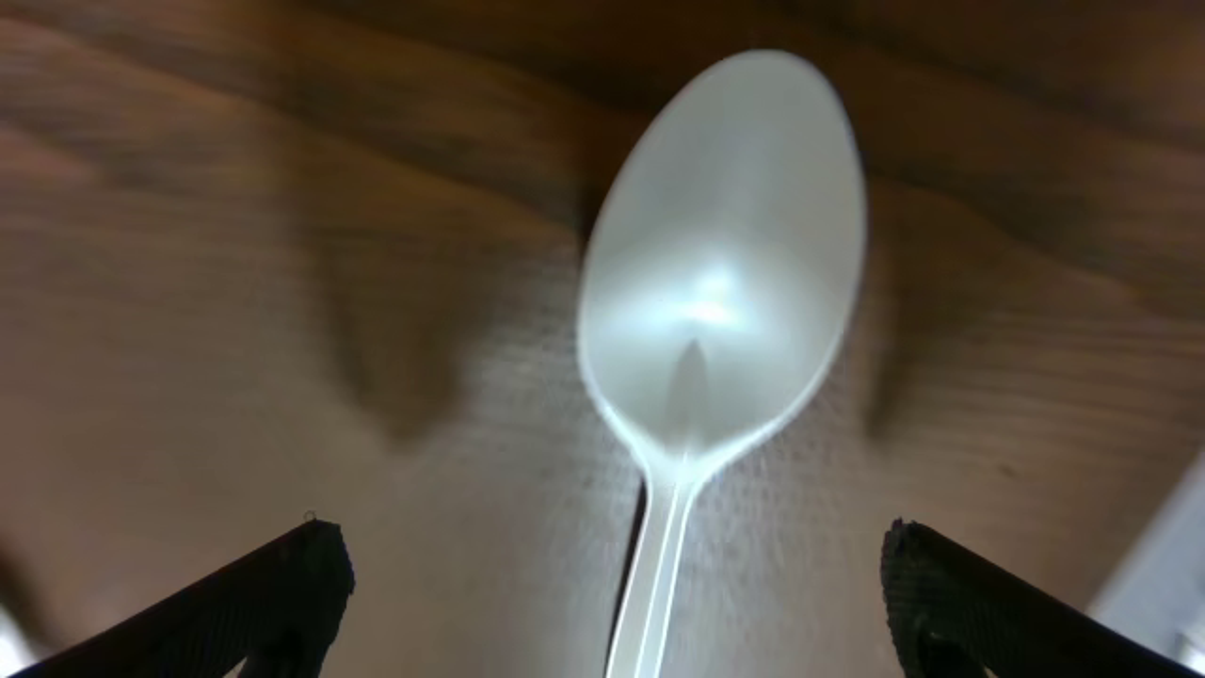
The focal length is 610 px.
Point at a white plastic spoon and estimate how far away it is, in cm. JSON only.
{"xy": [729, 232], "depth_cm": 7.8}
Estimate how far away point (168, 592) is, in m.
0.131
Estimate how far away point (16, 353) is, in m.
0.105
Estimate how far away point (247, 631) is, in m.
0.075
